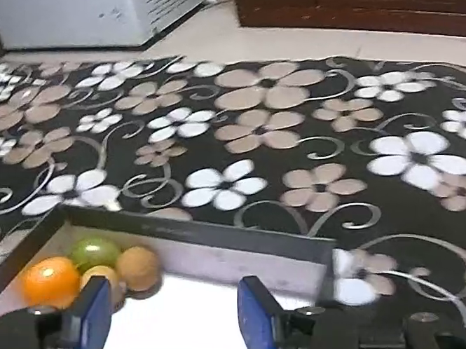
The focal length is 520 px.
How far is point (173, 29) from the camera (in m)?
2.064
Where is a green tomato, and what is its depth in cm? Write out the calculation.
Location: (95, 250)
Opposite edges: (69, 256), (120, 249)
Size in pixels = sqrt((120 - 69)^2 + (256 - 249)^2) = 51 px
Physical size: about 3.0 cm
Distance from the camera = focal length * physical size / size in pixels = 520 * 3.0 / 51 = 30.6 cm
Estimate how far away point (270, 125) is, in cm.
42.3
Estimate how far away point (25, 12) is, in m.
2.113
